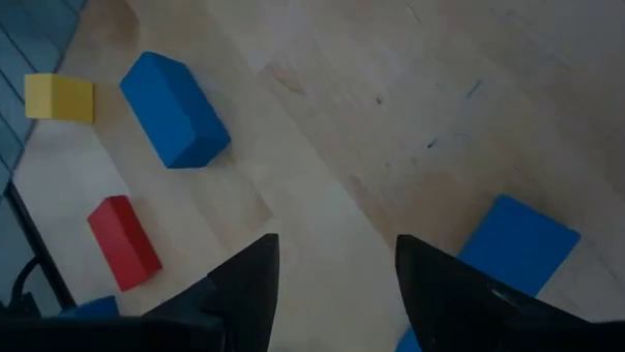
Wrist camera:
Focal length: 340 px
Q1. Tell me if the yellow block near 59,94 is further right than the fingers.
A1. no

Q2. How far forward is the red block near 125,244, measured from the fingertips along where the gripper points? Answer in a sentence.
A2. Along where the gripper points, the separation between its tips and the red block near 125,244 is 9.7 centimetres.

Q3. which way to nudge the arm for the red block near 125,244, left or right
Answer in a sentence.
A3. The red block near 125,244 is positioned to the gripper's left.

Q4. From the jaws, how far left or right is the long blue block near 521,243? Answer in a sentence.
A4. The lateral shift required before the jaws line up with the long blue block near 521,243 is 7.2 centimetres right.

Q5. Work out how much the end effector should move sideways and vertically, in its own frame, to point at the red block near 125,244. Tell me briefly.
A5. Go 13.2 centimetres left and 5.7 centimetres down.

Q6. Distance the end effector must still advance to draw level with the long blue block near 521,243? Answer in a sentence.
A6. For the fingertips to be even with the long blue block near 521,243, the arm must advance 1.7 centimetres.

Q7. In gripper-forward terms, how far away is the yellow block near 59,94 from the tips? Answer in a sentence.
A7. Measured along the approach axis, the fingertips are short of the yellow block near 59,94 by 13.6 centimetres.

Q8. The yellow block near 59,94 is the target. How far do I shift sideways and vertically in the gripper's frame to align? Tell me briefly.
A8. Shift 18.0 centimetres left and 3.6 centimetres up.

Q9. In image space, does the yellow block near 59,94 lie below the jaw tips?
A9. No.

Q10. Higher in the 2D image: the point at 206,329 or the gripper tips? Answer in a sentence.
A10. In the 2D image, the gripper tips appear higher than the point at 206,329.

